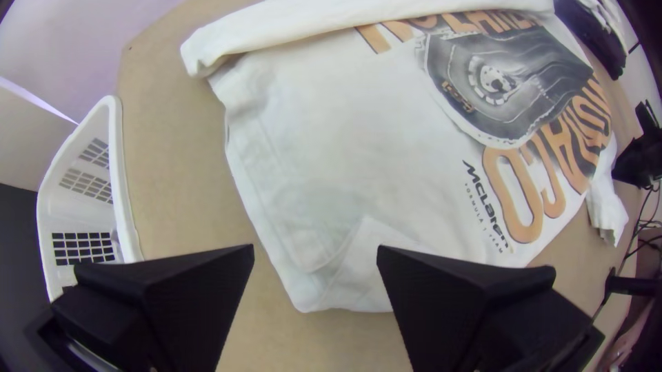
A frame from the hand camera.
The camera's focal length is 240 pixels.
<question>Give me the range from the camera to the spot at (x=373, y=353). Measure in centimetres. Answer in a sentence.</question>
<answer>It's 16.4 cm away.</answer>
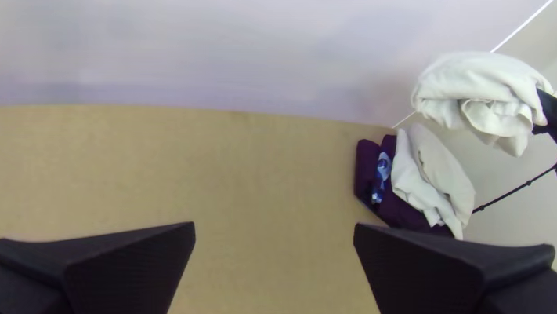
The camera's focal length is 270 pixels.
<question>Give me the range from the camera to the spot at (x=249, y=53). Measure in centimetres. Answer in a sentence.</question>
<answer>It's 56.2 cm away.</answer>
